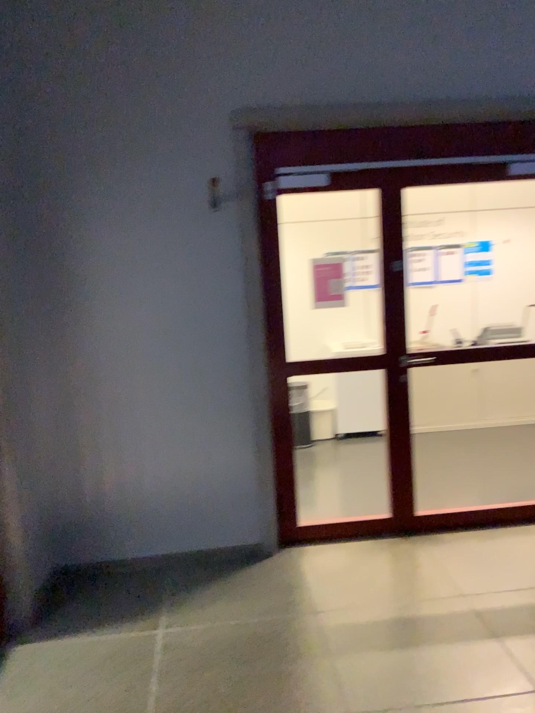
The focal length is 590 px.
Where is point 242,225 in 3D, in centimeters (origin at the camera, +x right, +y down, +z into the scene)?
(-13, -67, 322)

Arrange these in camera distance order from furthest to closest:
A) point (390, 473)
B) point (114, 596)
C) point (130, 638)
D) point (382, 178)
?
point (390, 473), point (382, 178), point (114, 596), point (130, 638)

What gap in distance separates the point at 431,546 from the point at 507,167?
87.4 inches

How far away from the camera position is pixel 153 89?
3105 mm

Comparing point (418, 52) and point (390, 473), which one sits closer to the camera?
point (418, 52)

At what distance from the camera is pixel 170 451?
332 centimetres

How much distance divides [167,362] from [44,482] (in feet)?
3.12

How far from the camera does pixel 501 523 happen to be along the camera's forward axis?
3.59 metres

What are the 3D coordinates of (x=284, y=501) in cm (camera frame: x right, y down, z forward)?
(11, 90, 348)

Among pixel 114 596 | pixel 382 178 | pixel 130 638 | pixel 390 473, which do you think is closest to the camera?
pixel 130 638

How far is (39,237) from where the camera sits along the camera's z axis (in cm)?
313

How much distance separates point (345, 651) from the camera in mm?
2486

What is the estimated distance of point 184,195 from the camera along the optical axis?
125 inches

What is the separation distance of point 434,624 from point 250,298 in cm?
184

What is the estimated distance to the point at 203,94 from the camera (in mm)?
3133

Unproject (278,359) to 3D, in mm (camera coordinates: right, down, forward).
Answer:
(71, 61, 3402)

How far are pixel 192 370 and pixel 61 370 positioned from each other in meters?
0.71

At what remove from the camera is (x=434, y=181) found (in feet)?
11.0

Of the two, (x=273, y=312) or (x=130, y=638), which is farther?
(x=273, y=312)

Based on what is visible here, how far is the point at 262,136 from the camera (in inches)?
129

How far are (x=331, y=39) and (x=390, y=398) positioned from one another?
6.63 feet

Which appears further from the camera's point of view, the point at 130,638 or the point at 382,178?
the point at 382,178

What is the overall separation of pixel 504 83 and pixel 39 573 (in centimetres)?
366
